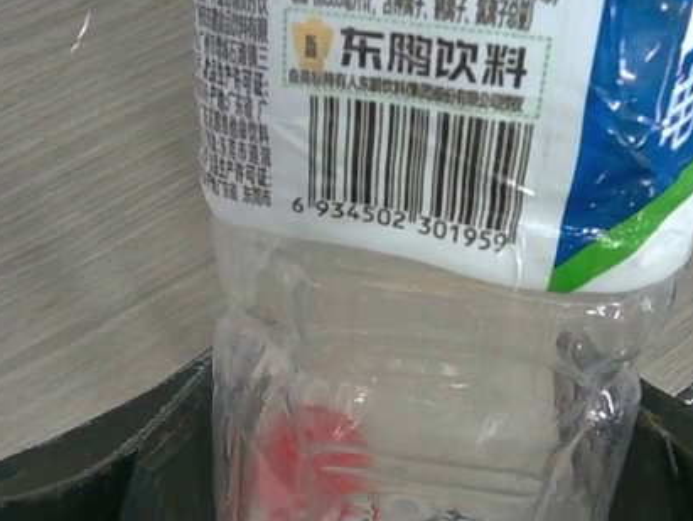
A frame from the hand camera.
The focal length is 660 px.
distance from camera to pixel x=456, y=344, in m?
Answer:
0.075
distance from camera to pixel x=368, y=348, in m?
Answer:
0.078
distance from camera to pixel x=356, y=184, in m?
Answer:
0.066
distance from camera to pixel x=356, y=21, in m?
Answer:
0.061
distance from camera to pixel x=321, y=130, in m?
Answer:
0.065
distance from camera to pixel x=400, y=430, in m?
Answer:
0.079
